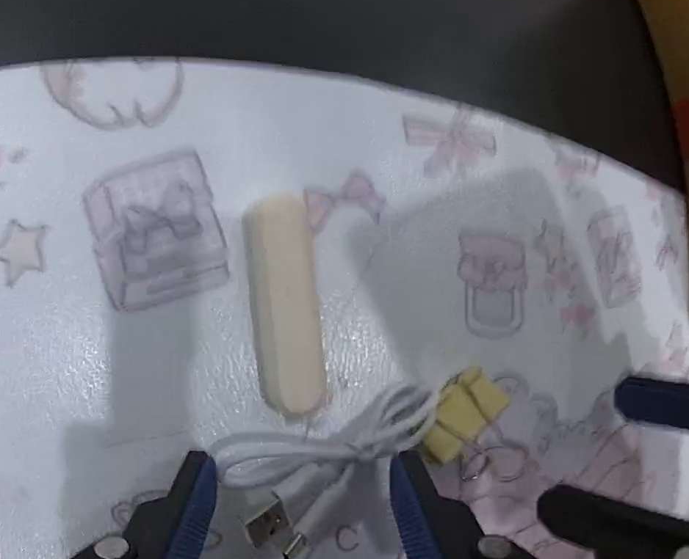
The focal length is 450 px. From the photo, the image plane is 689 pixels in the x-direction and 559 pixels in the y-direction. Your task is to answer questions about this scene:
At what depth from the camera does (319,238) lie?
13.5 cm

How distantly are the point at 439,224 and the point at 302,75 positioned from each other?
0.067 m

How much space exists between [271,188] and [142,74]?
0.188ft

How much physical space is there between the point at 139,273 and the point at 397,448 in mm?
91

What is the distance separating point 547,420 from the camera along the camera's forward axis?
158 millimetres

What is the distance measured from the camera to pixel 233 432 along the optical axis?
0.119 m

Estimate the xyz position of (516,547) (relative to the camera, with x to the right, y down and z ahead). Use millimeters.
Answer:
(34, 49, 71)

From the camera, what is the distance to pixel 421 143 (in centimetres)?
15.2

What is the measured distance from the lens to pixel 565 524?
97mm

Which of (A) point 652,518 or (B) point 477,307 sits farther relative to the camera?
(B) point 477,307

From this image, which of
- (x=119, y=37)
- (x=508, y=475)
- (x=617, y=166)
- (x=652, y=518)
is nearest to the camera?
(x=652, y=518)

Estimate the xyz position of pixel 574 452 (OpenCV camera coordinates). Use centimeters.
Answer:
(9.9, 6.9, 16.3)

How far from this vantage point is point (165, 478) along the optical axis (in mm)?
110

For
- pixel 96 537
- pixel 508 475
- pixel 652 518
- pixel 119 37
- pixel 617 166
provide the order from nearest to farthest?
pixel 652 518
pixel 96 537
pixel 119 37
pixel 508 475
pixel 617 166

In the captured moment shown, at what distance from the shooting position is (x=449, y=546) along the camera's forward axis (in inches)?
2.87

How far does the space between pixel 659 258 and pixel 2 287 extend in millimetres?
282

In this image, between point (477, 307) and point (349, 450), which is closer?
point (349, 450)

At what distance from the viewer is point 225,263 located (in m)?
0.124

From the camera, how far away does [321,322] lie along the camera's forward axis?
5.17 inches

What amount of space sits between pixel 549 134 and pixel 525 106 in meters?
0.016

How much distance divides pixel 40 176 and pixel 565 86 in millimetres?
219

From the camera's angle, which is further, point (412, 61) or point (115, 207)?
point (412, 61)

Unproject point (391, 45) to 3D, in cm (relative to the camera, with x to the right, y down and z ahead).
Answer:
(1.9, -8.9, 15.4)
